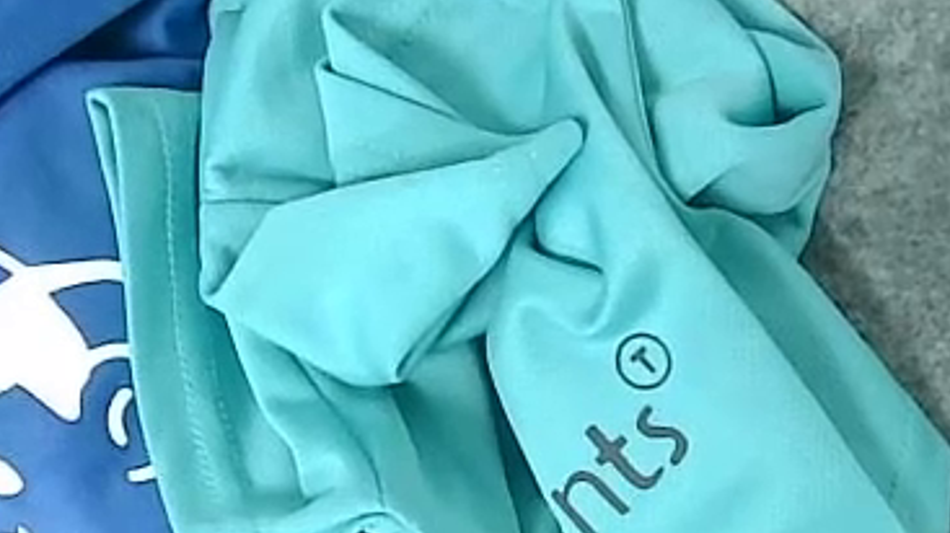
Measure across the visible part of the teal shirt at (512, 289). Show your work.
Physical size: about 14.8 cm
Edges: (141, 399), (818, 199)
Size in the image = sqrt((818 - 141)^2 + (399 - 199)^2) = 706 px
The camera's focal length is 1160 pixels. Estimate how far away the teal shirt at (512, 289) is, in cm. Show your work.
Distance = focal length * physical size / size in the image = 1160 * 14.8 / 706 = 24.3 cm
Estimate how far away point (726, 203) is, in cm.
23.3
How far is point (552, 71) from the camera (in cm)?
22.8
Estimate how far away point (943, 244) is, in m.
0.256
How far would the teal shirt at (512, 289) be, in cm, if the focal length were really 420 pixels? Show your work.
Distance = focal length * physical size / size in the image = 420 * 14.8 / 706 = 8.8 cm
